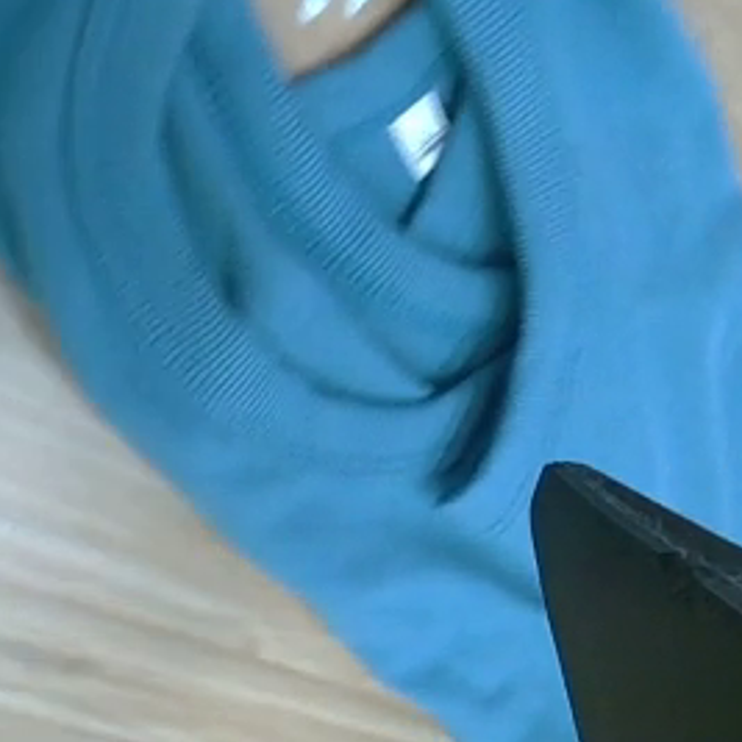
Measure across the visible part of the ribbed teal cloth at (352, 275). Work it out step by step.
Actual size: about 15.0 cm
Edge pixels: (134, 442), (679, 26)
Size in pixels = sqrt((679 - 134)^2 + (442 - 26)^2) = 686 px
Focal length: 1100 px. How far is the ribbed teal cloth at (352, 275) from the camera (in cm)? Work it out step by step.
Depth = focal length * actual size / size in pixels = 1100 * 15.0 / 686 = 24.1 cm
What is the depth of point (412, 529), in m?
0.260
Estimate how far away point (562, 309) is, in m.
0.252
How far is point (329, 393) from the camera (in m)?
0.235
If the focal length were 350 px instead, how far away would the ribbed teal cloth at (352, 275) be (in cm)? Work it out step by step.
Depth = focal length * actual size / size in pixels = 350 * 15.0 / 686 = 7.7 cm
